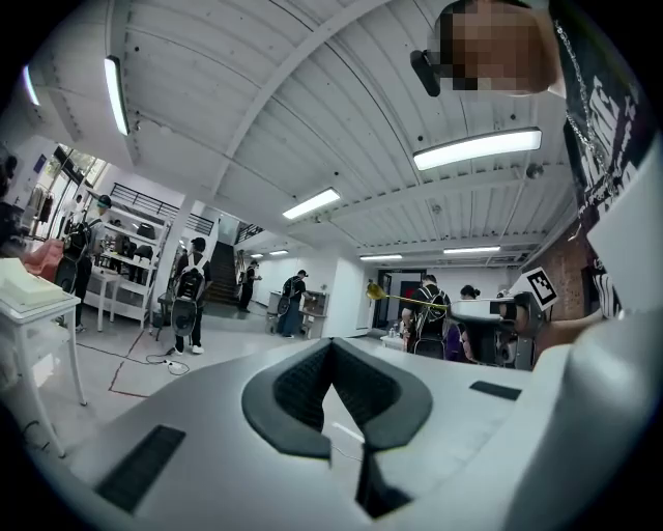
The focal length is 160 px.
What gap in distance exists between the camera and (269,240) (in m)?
5.038

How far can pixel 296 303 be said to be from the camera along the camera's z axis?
3812mm

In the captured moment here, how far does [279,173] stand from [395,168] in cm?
173.8

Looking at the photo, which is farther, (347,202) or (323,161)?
(347,202)

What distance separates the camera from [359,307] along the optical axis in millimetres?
5123

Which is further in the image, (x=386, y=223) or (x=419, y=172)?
(x=386, y=223)

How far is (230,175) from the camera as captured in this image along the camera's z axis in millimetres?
2323

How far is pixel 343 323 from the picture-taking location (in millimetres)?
4483

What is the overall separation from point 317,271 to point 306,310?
122.4 cm

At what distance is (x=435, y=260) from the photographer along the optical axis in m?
4.375

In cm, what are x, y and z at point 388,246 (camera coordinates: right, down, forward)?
(166.9, -48.0, 420.4)

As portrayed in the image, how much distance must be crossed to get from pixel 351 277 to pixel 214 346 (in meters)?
3.905

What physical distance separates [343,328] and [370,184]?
3.925 metres

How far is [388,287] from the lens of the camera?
19.314 feet

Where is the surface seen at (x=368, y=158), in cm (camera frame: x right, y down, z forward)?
(48.4, -132.4, 170.7)

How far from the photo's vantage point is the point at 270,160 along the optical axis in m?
1.951
